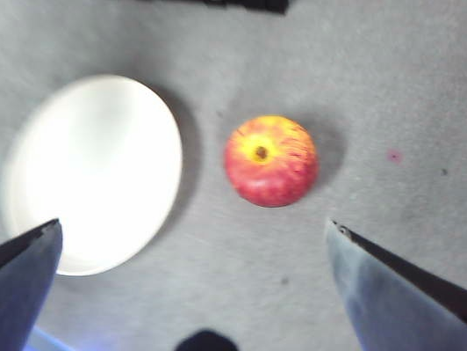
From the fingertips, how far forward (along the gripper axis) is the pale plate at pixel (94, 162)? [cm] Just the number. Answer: 27.7
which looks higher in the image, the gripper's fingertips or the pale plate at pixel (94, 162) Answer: The pale plate at pixel (94, 162).
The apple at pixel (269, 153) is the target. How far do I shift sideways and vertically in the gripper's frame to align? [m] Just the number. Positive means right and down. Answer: +0.051, +0.034
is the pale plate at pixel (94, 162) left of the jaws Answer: Yes.
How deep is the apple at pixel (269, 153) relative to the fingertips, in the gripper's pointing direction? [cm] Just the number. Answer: 15.8
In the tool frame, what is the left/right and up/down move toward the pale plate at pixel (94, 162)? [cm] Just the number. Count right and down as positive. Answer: -11.5, +9.1
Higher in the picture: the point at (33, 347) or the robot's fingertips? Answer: The robot's fingertips.
